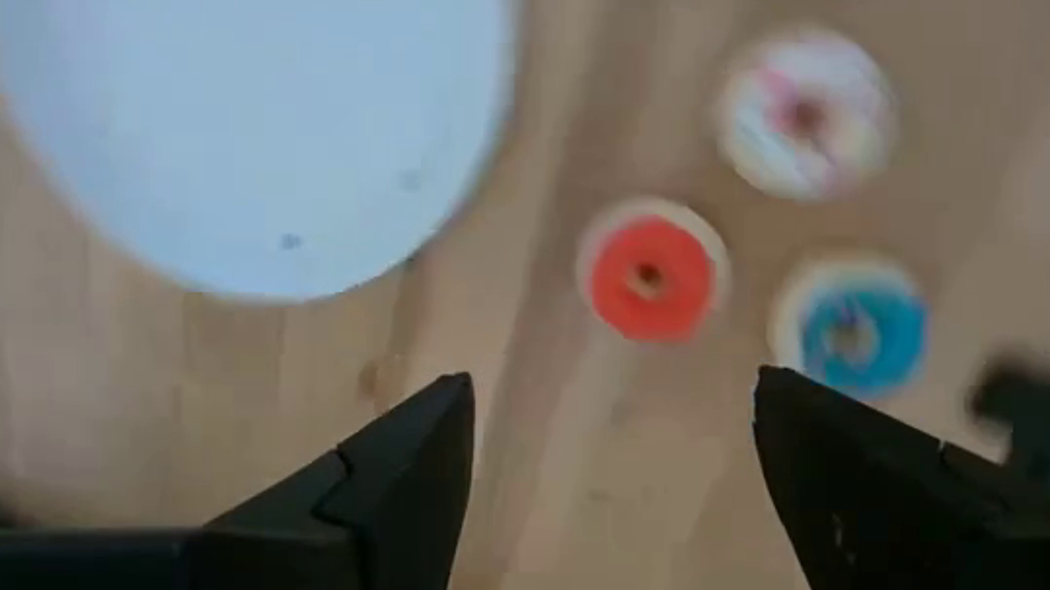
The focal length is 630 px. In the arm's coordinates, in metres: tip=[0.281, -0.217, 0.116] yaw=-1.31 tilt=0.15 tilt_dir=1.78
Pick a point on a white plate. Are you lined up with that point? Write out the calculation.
White plate: pixel (248, 65)
Spot straight below the gripper: (631, 226)
Offset right in the image ≈ -0.139 m
Offset up in the image ≈ 0.052 m
Image right, in the arm's axes = (cos(yaw), sin(yaw)) = (cos(-1.31), sin(-1.31)) = (0.258, -0.966)
Image up, in the arm's axes = (-sin(yaw), cos(yaw)) = (0.966, 0.258)
Move = offset right × image right + offset up × image up = -0.139 × (0.258, -0.966) + 0.052 × (0.966, 0.258) = (0.014, 0.148) m
New position = tip + move = (0.281, -0.217) + (0.014, 0.148) = (0.295, -0.069) m
Length of the move = √(0.014² + 0.148²) = 0.149 m
Lined up (within 0.02 m)? 0.149 ≥ 0.02, so no
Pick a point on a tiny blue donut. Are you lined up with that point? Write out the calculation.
Tiny blue donut: pixel (863, 320)
Spot straight below the gripper: (631, 226)
Offset right in the image ≈ 0.077 m
Offset up in the image ≈ -0.029 m
Image right, in the arm's axes = (cos(yaw), sin(yaw)) = (cos(-1.31), sin(-1.31)) = (0.258, -0.966)
Image up, in the arm's axes = (-sin(yaw), cos(yaw)) = (0.966, 0.258)
Move = offset right × image right + offset up × image up = 0.077 × (0.258, -0.966) + (-0.029) × (0.966, 0.258) = (-0.008, -0.082) m
New position = tip + move = (0.281, -0.217) + (-0.008, -0.082) = (0.273, -0.299) m
Length of the move = √((-0.008)² + (-0.082)²) = 0.082 m
Lined up (within 0.02 m)? 0.082 ≥ 0.02, so no
